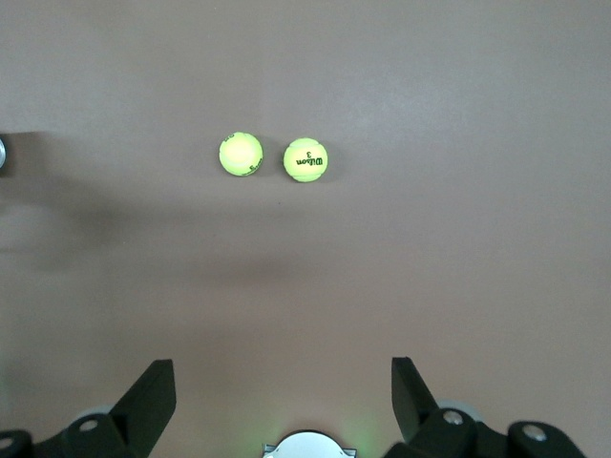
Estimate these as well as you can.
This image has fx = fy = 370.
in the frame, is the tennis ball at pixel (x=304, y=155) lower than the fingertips no
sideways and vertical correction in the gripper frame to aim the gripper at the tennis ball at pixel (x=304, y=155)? 0.9 cm right, 12.7 cm up
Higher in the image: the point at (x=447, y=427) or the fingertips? the fingertips
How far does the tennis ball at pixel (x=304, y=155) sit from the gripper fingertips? roughly 42.6 cm
